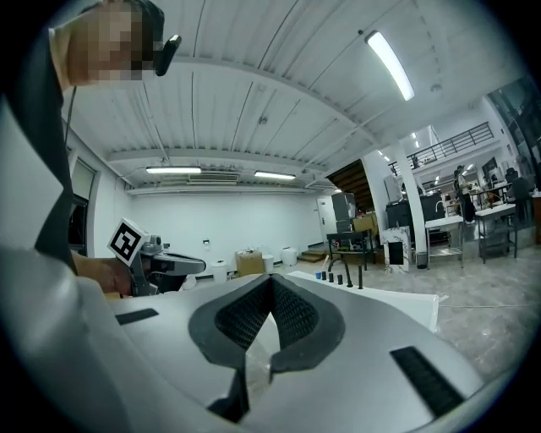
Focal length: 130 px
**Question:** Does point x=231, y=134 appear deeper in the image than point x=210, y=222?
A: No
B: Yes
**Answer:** A

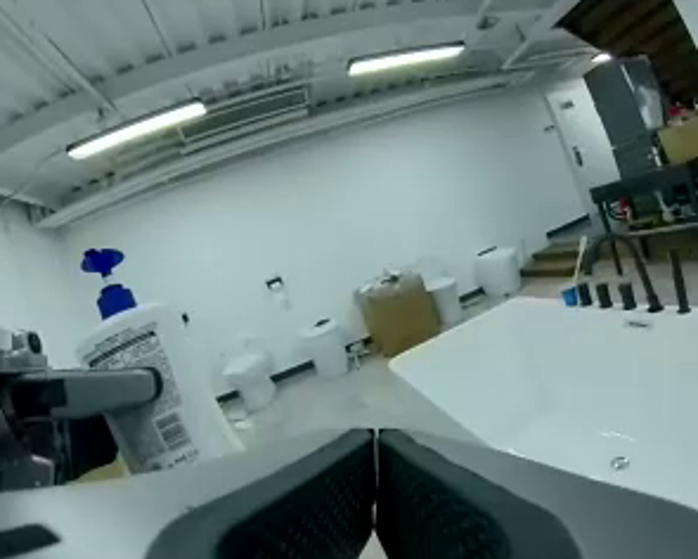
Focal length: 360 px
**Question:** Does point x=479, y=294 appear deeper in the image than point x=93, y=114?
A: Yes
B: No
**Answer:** A

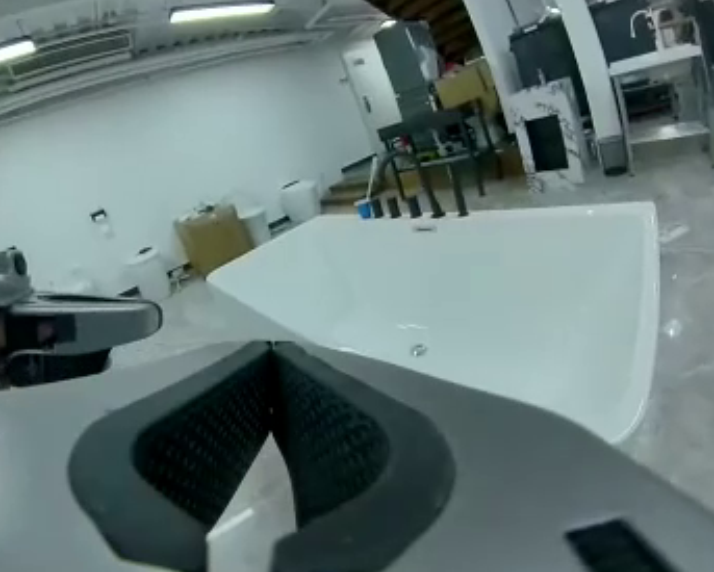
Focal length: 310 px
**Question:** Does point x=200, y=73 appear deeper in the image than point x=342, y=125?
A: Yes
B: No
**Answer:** B

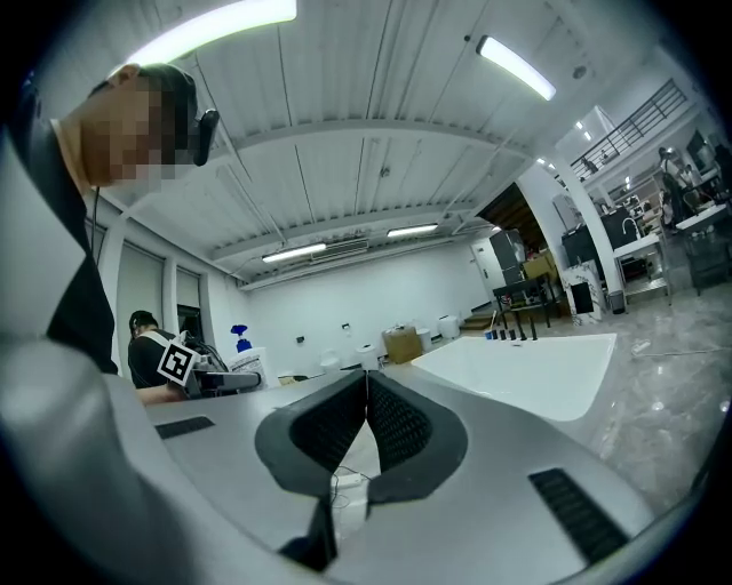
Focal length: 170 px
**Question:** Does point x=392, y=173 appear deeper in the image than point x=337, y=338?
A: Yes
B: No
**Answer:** B

